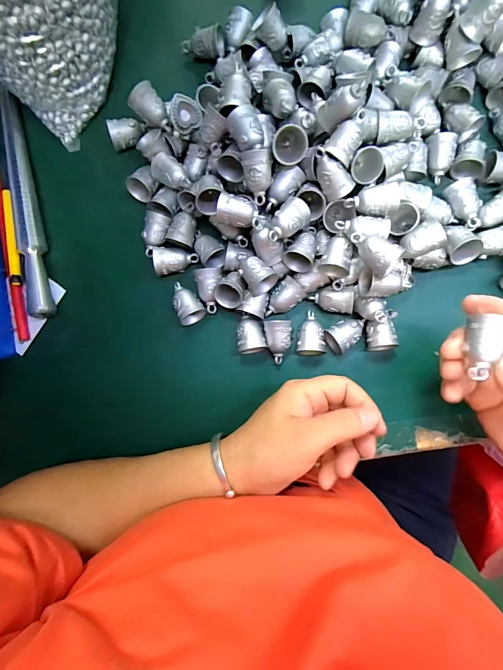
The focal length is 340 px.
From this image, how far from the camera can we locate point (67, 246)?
0.317 meters

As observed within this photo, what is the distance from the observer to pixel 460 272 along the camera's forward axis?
29.3cm

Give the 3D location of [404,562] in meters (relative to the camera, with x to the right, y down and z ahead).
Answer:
(0.093, 0.139, 0.208)

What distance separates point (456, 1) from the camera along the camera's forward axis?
0.890ft

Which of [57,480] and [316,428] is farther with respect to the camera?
[57,480]

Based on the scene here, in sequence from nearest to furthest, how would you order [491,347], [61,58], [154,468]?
[491,347]
[154,468]
[61,58]

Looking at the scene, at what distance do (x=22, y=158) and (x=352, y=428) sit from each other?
0.364 metres

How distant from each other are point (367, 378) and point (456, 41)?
0.903 feet

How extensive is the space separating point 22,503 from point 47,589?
81mm

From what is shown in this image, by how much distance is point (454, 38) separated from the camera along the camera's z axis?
269mm

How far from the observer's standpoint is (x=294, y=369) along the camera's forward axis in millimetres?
299

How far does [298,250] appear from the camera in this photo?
0.263 metres

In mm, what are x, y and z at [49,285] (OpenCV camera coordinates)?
(-181, -44, 306)

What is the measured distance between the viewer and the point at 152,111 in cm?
27.4

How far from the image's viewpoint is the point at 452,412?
11.33 inches

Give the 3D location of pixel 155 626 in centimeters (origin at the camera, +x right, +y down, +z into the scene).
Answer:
(-4.1, 12.5, 14.7)

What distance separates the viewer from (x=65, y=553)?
0.206 meters

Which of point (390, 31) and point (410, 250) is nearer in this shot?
point (410, 250)

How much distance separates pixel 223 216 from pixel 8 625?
0.856ft

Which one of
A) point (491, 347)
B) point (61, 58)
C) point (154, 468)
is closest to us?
point (491, 347)

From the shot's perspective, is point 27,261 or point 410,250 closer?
point 410,250

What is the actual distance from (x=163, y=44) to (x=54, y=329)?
0.281 meters

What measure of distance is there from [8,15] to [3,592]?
0.353 m
